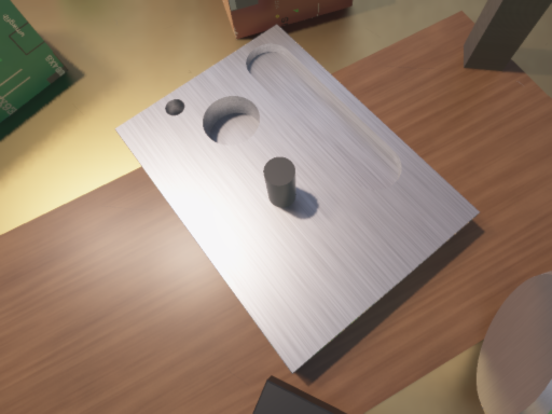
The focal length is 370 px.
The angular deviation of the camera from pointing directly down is 21°.
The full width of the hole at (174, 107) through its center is 15 mm.
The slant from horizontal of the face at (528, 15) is 90°.
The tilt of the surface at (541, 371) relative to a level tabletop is 90°.
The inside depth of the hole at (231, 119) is 22 mm.
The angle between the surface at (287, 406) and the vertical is 90°.
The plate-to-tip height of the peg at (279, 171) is 35 mm.
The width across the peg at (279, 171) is 19 mm.
